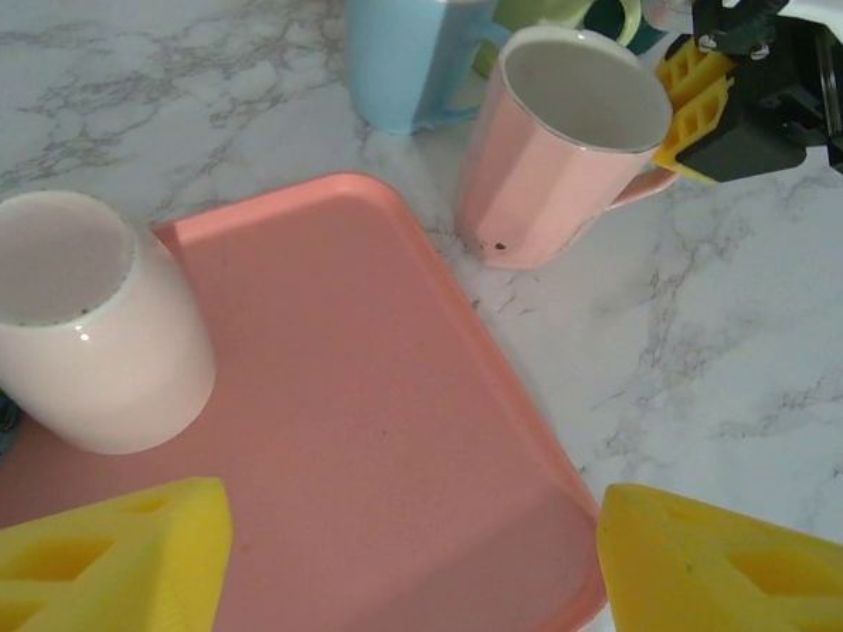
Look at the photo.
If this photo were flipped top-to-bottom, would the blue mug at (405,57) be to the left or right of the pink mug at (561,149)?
left
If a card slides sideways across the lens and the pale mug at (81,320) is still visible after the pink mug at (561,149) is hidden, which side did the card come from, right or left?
right
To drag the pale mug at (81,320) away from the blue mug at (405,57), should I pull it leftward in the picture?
yes
